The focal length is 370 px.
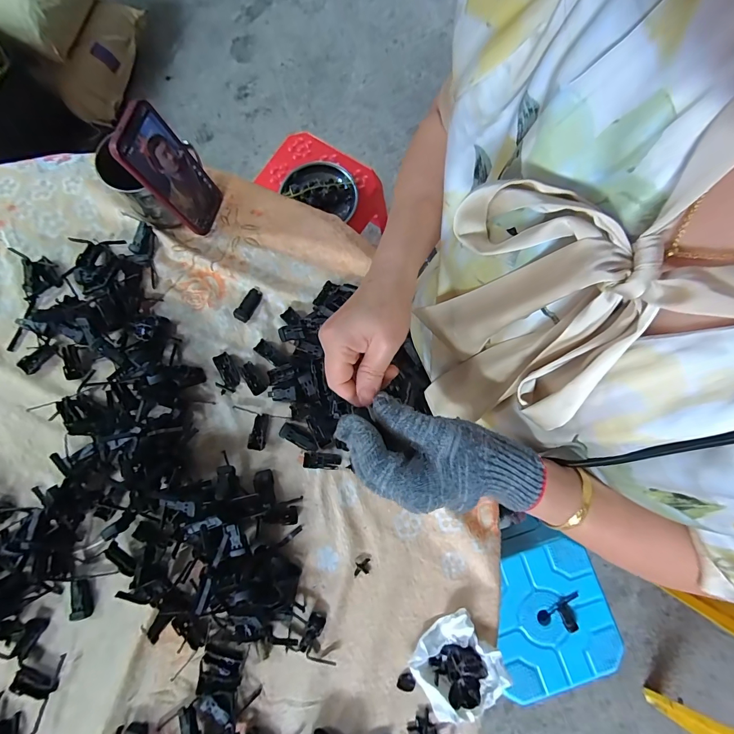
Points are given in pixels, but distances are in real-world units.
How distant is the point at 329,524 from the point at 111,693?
32.2 cm

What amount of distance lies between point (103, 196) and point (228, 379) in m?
0.347

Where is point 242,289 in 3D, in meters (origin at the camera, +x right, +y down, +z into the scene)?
(-0.181, -0.113, 0.533)

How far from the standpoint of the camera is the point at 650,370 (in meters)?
0.190

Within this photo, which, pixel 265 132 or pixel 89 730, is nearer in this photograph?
pixel 89 730

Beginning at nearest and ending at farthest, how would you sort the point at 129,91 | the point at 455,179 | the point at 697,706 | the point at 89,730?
the point at 455,179
the point at 89,730
the point at 697,706
the point at 129,91

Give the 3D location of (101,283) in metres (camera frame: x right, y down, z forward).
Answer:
(-0.363, -0.114, 0.501)

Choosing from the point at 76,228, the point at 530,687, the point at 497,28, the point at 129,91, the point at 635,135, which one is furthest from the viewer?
the point at 129,91

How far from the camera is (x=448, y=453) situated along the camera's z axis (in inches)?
9.93

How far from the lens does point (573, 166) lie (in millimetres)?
194

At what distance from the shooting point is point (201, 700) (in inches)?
16.90

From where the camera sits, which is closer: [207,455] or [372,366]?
[372,366]

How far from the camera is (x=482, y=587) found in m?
0.471

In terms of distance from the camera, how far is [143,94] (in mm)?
1567

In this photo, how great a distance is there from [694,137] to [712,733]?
156.8 cm

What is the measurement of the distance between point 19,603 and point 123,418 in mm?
247

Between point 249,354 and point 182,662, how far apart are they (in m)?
0.386

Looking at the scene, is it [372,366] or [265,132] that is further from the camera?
[265,132]

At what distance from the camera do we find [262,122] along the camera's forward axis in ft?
5.046

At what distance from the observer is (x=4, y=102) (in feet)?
4.081

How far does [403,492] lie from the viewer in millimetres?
250

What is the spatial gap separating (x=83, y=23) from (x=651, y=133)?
2135 millimetres

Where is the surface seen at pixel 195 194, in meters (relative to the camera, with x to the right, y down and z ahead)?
(-0.240, -0.241, 0.511)
